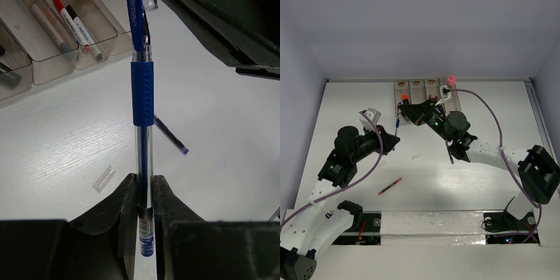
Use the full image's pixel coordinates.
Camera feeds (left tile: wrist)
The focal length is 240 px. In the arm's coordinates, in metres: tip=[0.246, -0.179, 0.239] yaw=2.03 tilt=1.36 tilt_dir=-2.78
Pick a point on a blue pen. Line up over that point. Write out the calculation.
Blue pen: pixel (142, 93)
Where the gripper would land: (86, 229)
Error right in the picture ≈ -0.021 m, after correcting for the viewing angle (in raw pixels, the point is right of the landing spot)
Error up in the picture ≈ 0.020 m
Picture right, in the arm's axes = (cos(yaw), sin(yaw)) = (cos(2.03), sin(2.03)) = (-0.443, 0.896)
Picture up, in the arm's axes = (-sin(yaw), cos(yaw)) = (-0.896, -0.443)
Move = error right · picture right + error up · picture up = -0.021 · (-0.443, 0.896) + 0.020 · (-0.896, -0.443) = (-0.009, -0.028) m
Goal = tip + move = (0.246, -0.179) + (-0.009, -0.028) = (0.237, -0.207) m
Length of the move = √((-0.009)² + (-0.028)²) = 0.029 m
Lined up to begin with (within 0.02 m)? 0.029 ≥ 0.02, so no
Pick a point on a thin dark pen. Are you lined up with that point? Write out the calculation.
Thin dark pen: pixel (170, 134)
Where the gripper would land: (86, 229)
Error right in the picture ≈ 0.134 m
Error up in the picture ≈ 0.176 m
Picture right, in the arm's axes = (cos(yaw), sin(yaw)) = (cos(2.03), sin(2.03)) = (-0.443, 0.896)
Picture up, in the arm's axes = (-sin(yaw), cos(yaw)) = (-0.896, -0.443)
Move = error right · picture right + error up · picture up = 0.134 · (-0.443, 0.896) + 0.176 · (-0.896, -0.443) = (-0.217, 0.042) m
Goal = tip + move = (0.246, -0.179) + (-0.217, 0.042) = (0.029, -0.137) m
Length of the move = √((-0.217)² + 0.042²) = 0.221 m
Lined up (within 0.02 m)? 0.221 ≥ 0.02, so no
